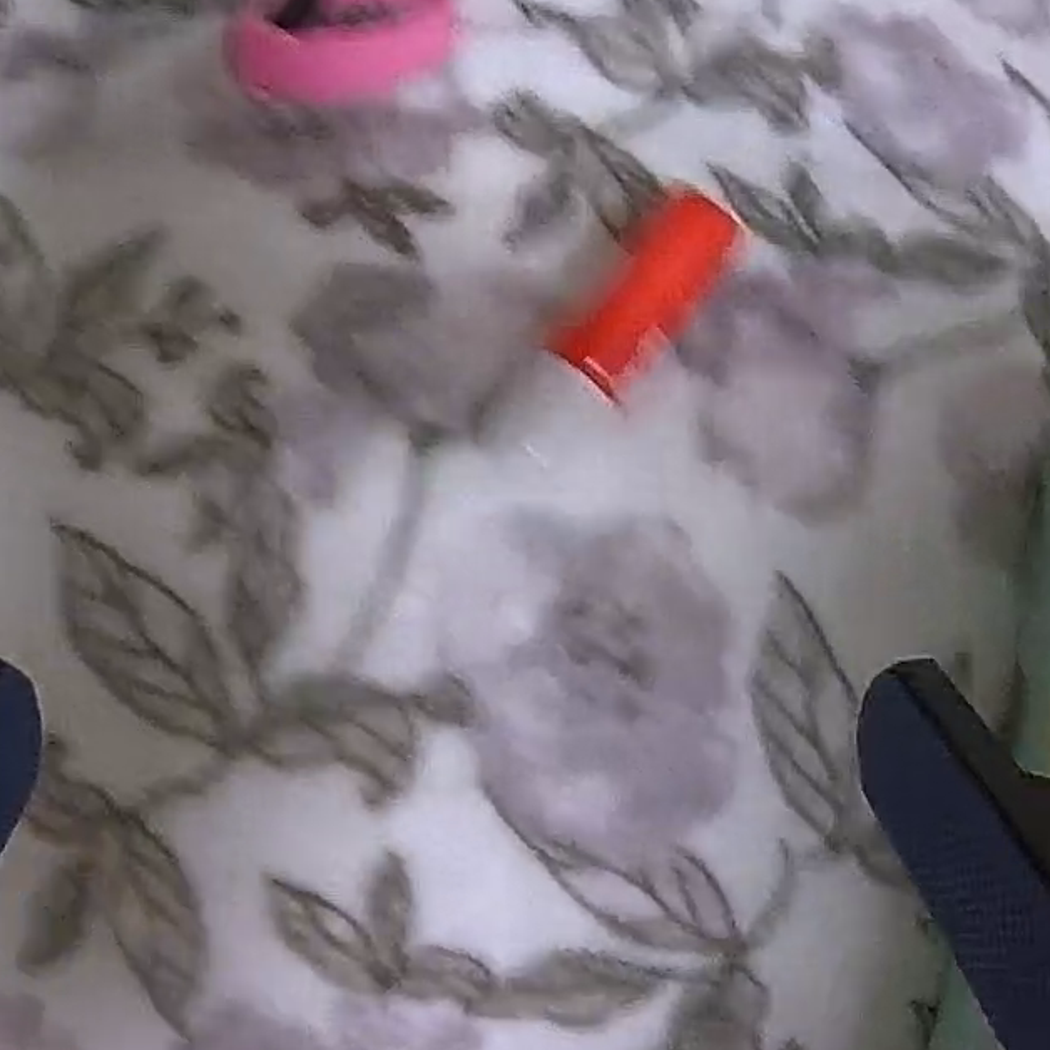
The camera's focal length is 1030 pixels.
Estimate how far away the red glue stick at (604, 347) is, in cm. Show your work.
True span ≈ 6.8 cm
Edge pixels: (530, 451), (710, 199)
Span in pixels = √((710 - 530)² + (451 - 199)²) = 310 px
Depth = focal length × true span / span in pixels = 1030 × 6.8 / 310 = 22.6 cm
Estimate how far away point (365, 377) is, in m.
0.229
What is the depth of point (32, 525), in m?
0.213
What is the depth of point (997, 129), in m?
0.248
